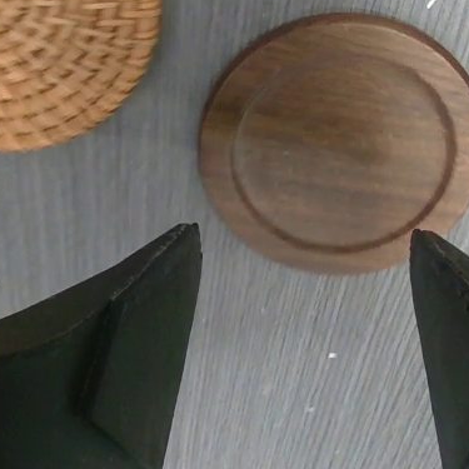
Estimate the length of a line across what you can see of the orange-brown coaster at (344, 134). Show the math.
Actual size ~ 8.8 cm
Edge pixels: (225, 222), (457, 63)
Size in pixels = sqrt((457 - 225)**2 + (222 - 63)**2) = 281 px
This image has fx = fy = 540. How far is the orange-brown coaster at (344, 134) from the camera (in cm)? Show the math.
Distance from the camera = focal length * actual size / size in pixels = 540 * 8.8 / 281 = 16.9 cm
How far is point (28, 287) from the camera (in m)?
0.197
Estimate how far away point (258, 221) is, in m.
0.179
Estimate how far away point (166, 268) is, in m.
0.116
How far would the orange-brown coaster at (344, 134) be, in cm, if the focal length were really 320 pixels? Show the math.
Distance from the camera = focal length * actual size / size in pixels = 320 * 8.8 / 281 = 10.0 cm
